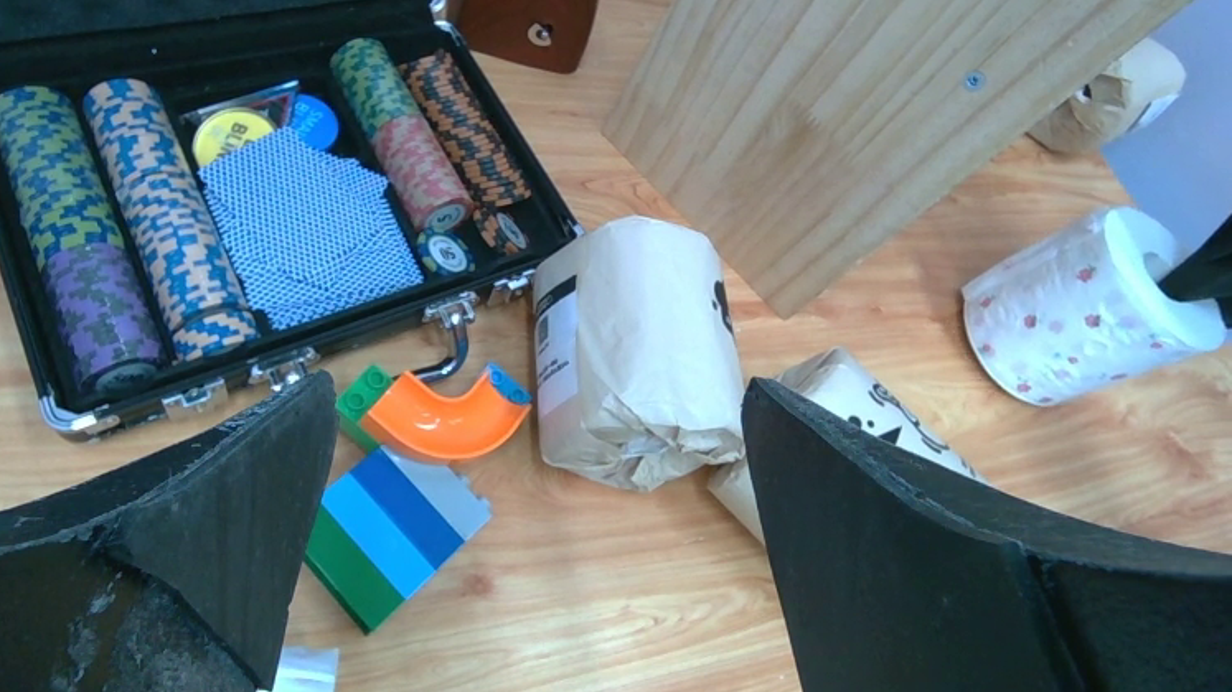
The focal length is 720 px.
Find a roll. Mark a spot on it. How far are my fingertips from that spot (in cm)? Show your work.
Where the fingertips would meet: at (538, 390), depth: about 14.9 cm
Roll: at (1074, 323), depth: about 48.1 cm
Ahead = object depth - fingertip depth = 48.1 - 14.9 = 33.2 cm
Right of the fingertips: about 36.2 cm
Down from the fingertips: about -0.6 cm
Distance = sqrt(ahead^2 + right^2 + down^2) = sqrt(33.2^2 + 36.2^2 + (-0.6)^2) = 49.1 cm
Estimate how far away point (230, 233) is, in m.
0.390
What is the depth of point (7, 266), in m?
0.336
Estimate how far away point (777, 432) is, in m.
0.128
